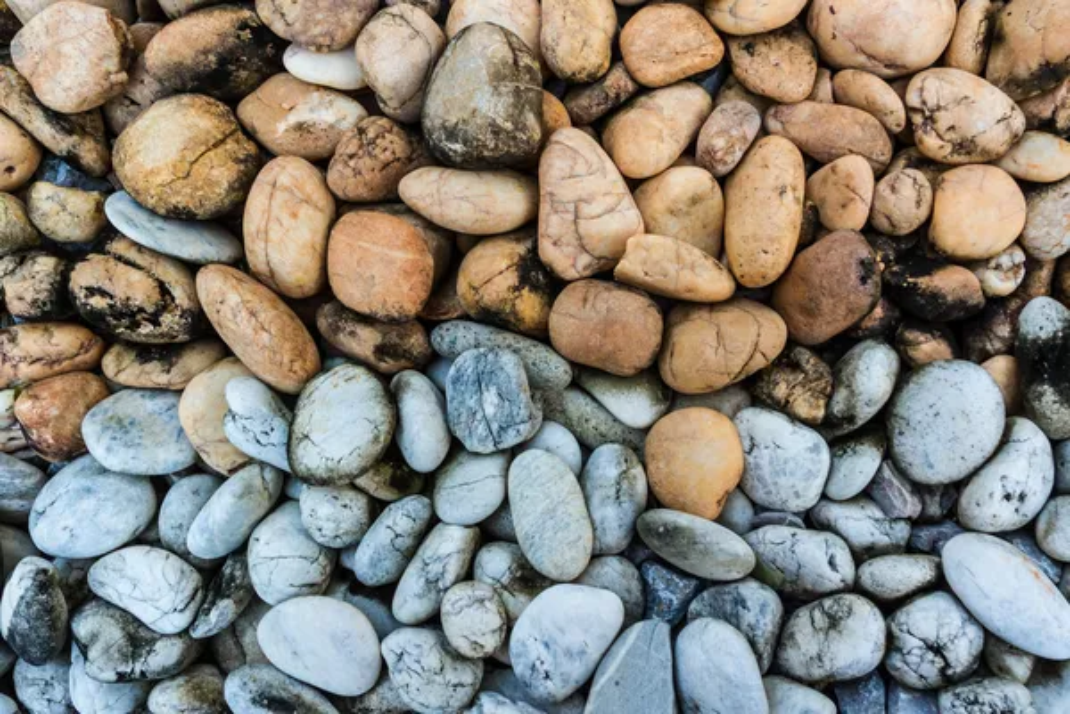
Between the tan pebble at (764, 211) and the flat stone at (172, 232), the distance is twenty centimetres.
The range from the camera to the pebble at (550, 514) is thirty-seven centimetres.
In this image, the depth of the smooth round stone at (505, 340) is roughly thirty-nine centimetres.
The range from the camera to the tan pebble at (764, 211) is thirty-seven centimetres.
The distance from the camera to the flat stone at (172, 232) is thirty-nine centimetres.
